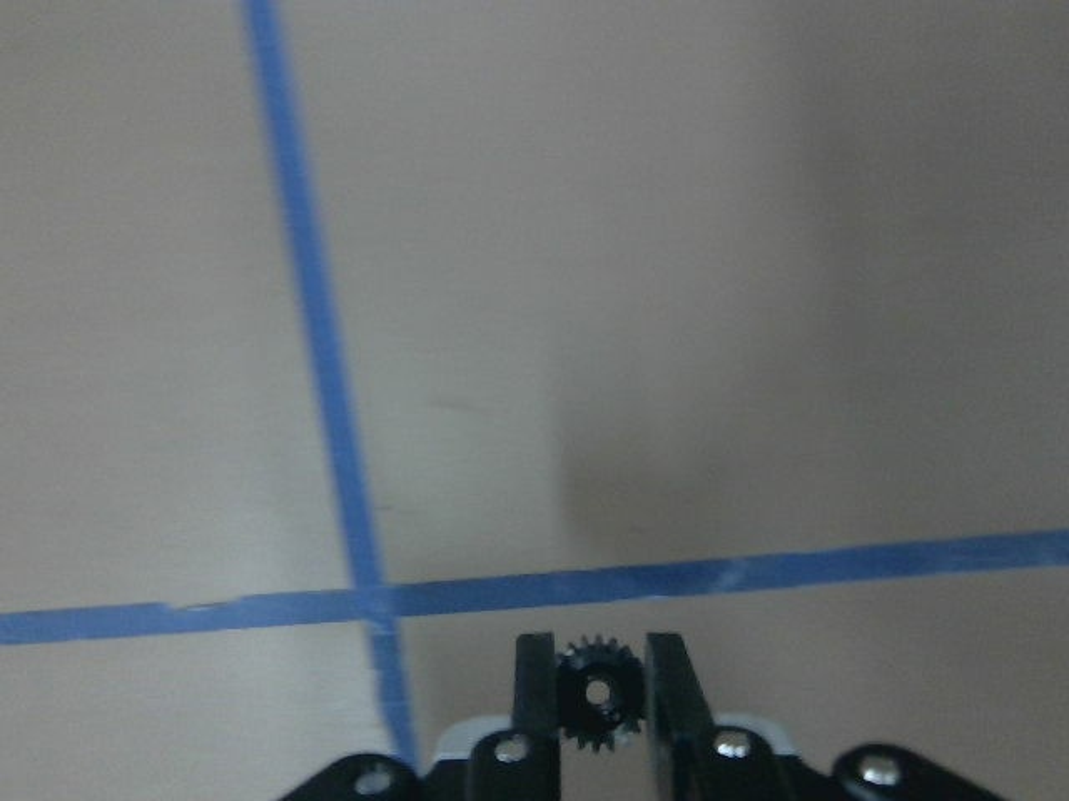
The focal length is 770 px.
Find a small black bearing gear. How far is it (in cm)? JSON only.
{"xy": [598, 675], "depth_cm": 14.7}
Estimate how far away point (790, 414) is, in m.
0.216
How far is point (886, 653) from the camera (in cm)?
21.9
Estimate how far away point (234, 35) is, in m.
0.218
